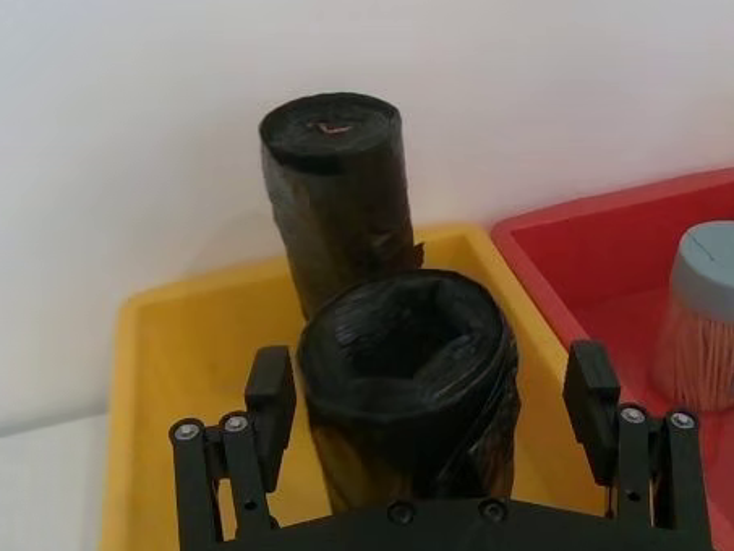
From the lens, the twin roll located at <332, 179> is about 19.7 cm away.
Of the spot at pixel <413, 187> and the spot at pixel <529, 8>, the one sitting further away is the spot at pixel <413, 187>.
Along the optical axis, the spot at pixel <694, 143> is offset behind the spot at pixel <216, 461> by 20.3 cm.
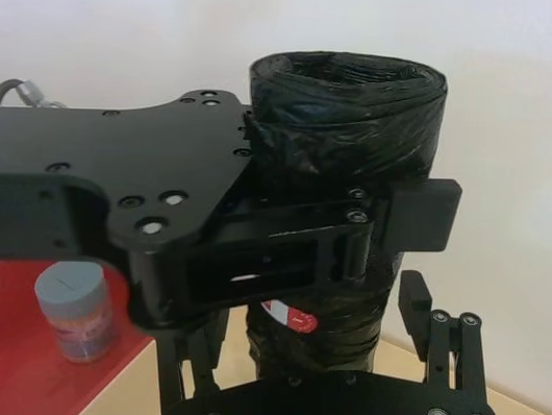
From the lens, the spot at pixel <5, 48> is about 40.8 cm away.
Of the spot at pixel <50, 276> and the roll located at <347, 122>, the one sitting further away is the spot at pixel <50, 276>.
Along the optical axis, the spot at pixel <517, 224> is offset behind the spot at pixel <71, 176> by 13.4 cm.
